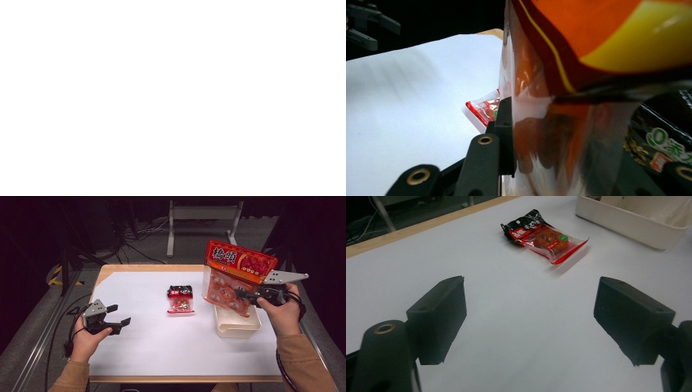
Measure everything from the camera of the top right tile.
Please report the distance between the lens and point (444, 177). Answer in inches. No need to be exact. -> Around 3 in.
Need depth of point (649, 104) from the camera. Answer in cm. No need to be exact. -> The camera is 15 cm from point (649, 104).
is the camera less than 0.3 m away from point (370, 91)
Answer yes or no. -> No
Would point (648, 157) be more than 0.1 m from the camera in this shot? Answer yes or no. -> Yes
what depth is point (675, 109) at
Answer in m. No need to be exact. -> 0.13 m from the camera.
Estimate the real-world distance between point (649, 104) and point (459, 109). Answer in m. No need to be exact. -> Roughly 0.35 m.
